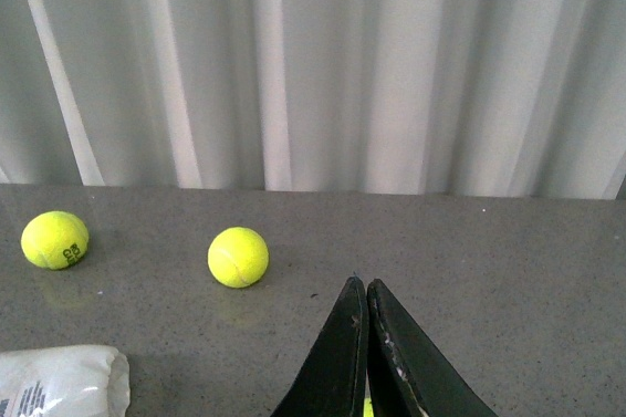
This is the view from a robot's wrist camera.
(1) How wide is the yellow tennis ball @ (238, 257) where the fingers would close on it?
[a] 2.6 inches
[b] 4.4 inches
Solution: [a] 2.6 inches
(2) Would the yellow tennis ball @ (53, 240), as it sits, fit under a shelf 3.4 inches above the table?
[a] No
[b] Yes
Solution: [b] Yes
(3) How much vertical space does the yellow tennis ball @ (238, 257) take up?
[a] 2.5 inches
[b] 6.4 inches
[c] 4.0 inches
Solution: [a] 2.5 inches
